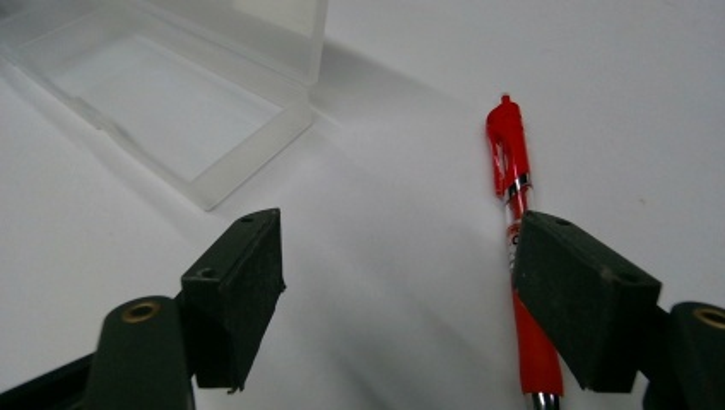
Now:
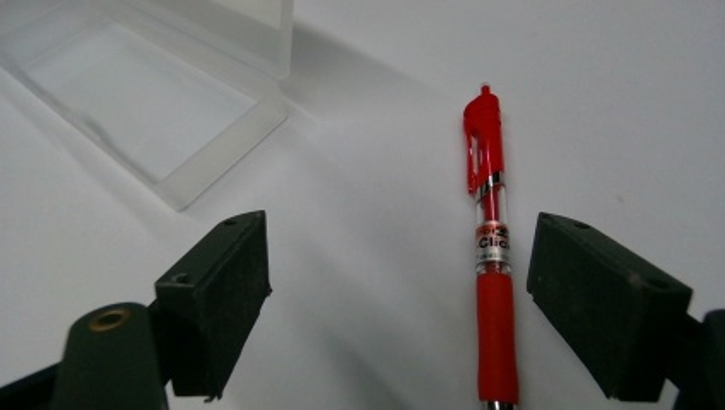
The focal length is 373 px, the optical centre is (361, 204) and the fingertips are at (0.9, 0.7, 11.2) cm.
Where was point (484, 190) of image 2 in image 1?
[512, 191]
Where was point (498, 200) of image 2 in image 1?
[526, 201]
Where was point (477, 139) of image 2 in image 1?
[502, 144]
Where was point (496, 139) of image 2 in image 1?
[520, 144]
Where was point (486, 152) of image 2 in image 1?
[511, 156]
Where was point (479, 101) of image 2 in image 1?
[501, 109]
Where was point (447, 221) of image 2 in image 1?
[475, 221]
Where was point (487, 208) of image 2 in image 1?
[516, 208]
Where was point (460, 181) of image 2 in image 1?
[487, 184]
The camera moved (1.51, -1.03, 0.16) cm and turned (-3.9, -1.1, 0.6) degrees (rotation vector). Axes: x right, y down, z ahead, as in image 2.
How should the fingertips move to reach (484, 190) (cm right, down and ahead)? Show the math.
In image 1: (512, 191)
Lens distortion: small
With the camera's turn undone = (512, 191) rotated by (3.9, 1.1, -0.6) degrees = (521, 164)
Parallax in x = 521 - 484 = 37 px
Pixels from centre = 521 - 361 = 160 px
Depth = (focal length × move right - pixels from centre × move ahead) / parallax = (373 × 1.51 - 160 × 0.16) / 37 = (563.23 - 25.6) / 37 = 537.63 / 37 = 14.5 cm
Right of the camera = (x - centre x) × depth / focal length = (484 - 361) × 14.5 / 373 = 4.8 cm
Down from the camera = (y - centre y) × depth / focal length = (190 - 204) × 14.5 / 373 = -0.5 cm
Offset = (right, down, depth) - fingertips = (4.8, -0.5, 14.5) - (0.9, 0.7, 11.2) = (3.9, -1.2, 3.3) cm
Would closing now pinch that exact spot? no
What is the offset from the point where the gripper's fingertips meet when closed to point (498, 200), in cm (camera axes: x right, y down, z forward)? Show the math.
In image 1: (526, 201)
Lens distortion: small
With the camera's turn undone = (526, 201) rotated by (3.9, 1.1, -0.6) degrees = (535, 174)
Parallax in x = 535 - 498 = 37 px
Pixels from centre = 535 - 361 = 174 px
Depth = (focal length × move right - pixels from centre × move ahead) / parallax = (373 × 1.51 - 174 × 0.16) / 37 = (563.23 - 27.84) / 37 = 535.39 / 37 = 14.5 cm
Right of the camera = (x - centre x) × depth / focal length = (498 - 361) × 14.5 / 373 = 5.3 cm
Down from the camera = (y - centre y) × depth / focal length = (200 - 204) × 14.5 / 373 = -0.2 cm
Offset = (right, down, depth) - fingertips = (5.3, -0.2, 14.5) - (0.9, 0.7, 11.2) = (4.4, -0.9, 3.3) cm
Would closing now pinch that exact spot? no
